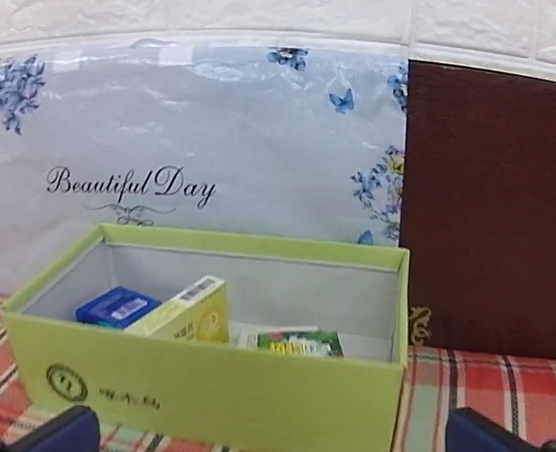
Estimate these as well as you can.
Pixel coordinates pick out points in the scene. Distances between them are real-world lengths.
dist the spot at pixel (203, 111) to the spot at pixel (271, 14) ... 9.9 cm
camera depth of the spot at pixel (324, 173) ... 43.9 cm
the spot at pixel (203, 111) z distance from camera ... 44.2 cm
lens-to-spot at pixel (308, 399) distance ... 31.4 cm
the spot at pixel (271, 14) depth value ... 42.6 cm
